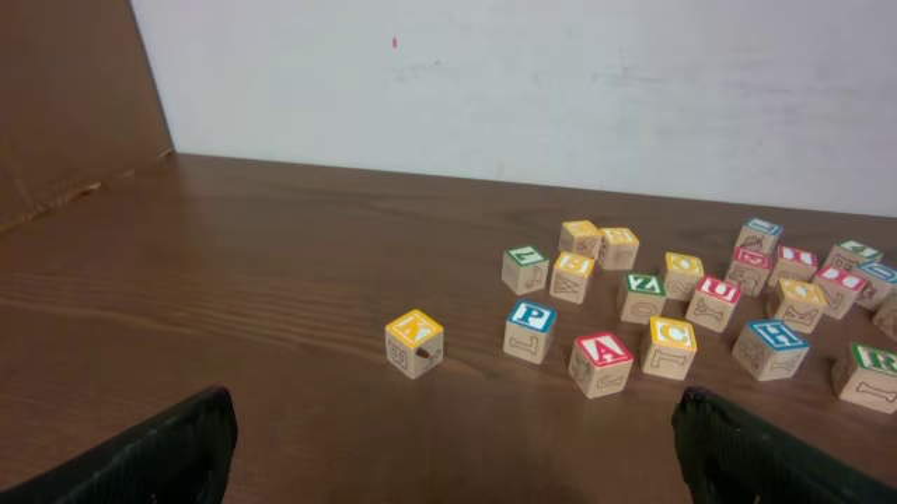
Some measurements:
The side offset from the fingertips to the cube located at column 771, row 349 works out to 21.9 cm right.
Depth-wise, along the approach, the cube located at column 771, row 349 lies in front of the fingers by 17.8 cm.
Projected onto the approach axis, the distance from the fingertips to the block located at column 599, row 368 comes to 15.7 cm.
Measured left/right from the fingertips, the block located at column 599, row 368 sits 9.4 cm right.
